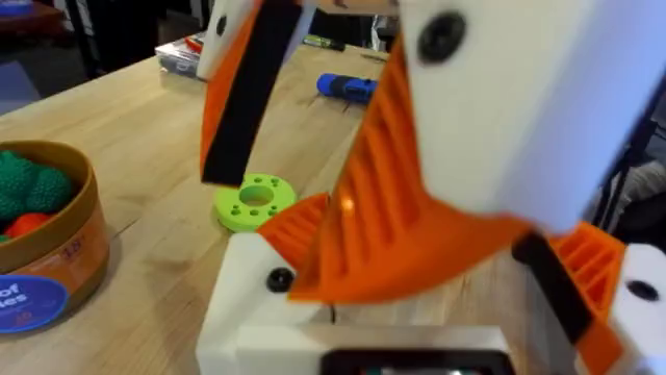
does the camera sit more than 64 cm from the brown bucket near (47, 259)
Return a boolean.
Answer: False
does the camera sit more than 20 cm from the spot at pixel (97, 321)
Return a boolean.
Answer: True
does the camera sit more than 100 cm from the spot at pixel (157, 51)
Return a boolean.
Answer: False
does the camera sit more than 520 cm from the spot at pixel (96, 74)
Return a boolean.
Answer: False
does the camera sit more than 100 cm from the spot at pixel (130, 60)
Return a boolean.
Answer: True
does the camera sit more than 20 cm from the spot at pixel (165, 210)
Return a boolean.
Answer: True
